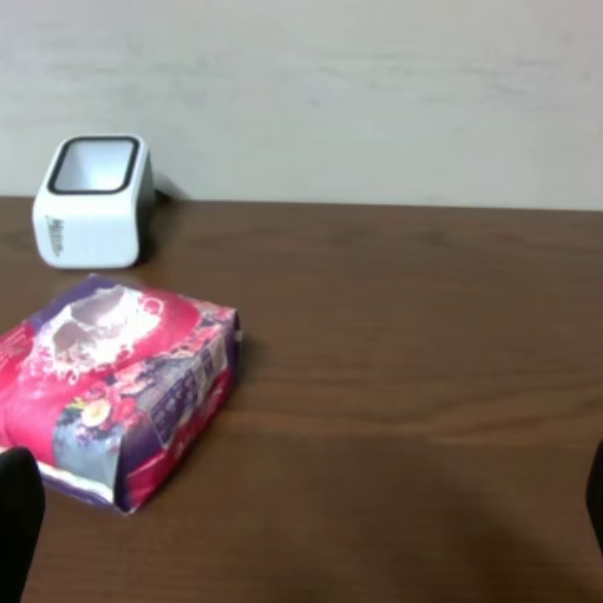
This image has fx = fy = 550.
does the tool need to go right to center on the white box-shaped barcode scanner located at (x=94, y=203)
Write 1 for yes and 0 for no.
0
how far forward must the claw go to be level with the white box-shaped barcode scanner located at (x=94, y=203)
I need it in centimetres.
approximately 36.8 cm
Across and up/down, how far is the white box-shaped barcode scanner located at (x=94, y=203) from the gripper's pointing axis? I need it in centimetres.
17.8 cm to the left; 4.3 cm down
